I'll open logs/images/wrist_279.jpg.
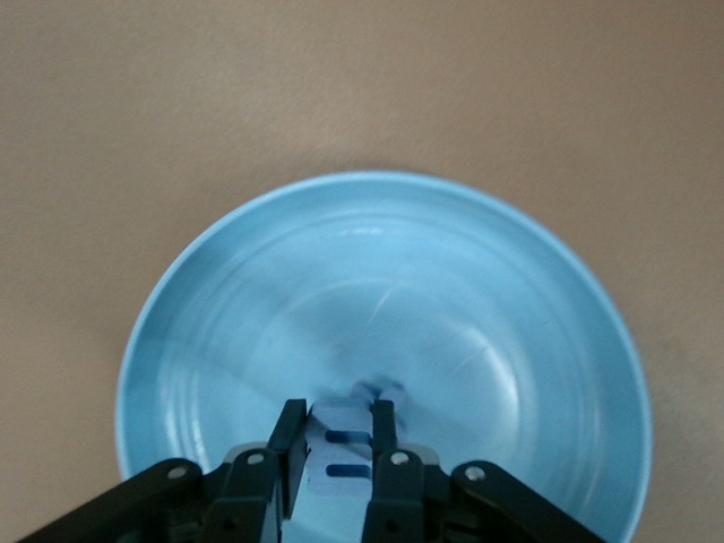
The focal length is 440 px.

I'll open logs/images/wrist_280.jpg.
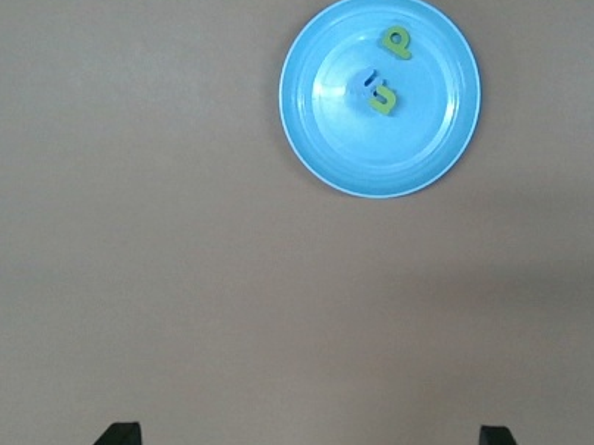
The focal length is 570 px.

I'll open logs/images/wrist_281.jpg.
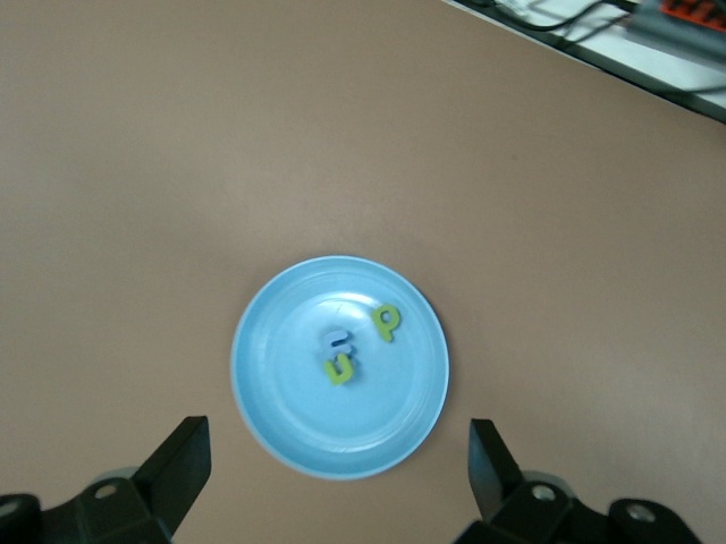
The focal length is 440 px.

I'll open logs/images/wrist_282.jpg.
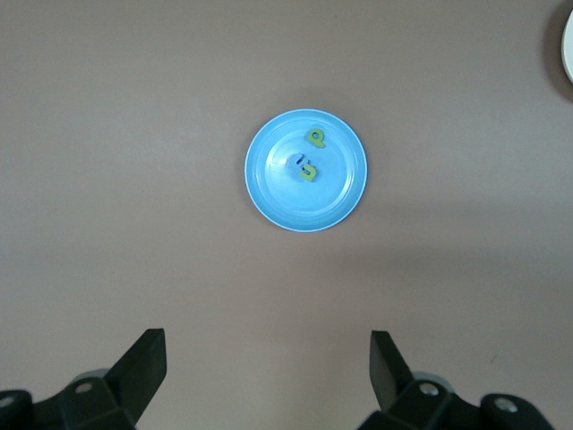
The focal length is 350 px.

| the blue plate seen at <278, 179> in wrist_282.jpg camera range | 59.1 cm |
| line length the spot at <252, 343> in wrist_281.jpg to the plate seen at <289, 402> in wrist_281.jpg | 6.7 cm |
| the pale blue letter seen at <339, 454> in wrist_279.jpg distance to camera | 15.4 cm |
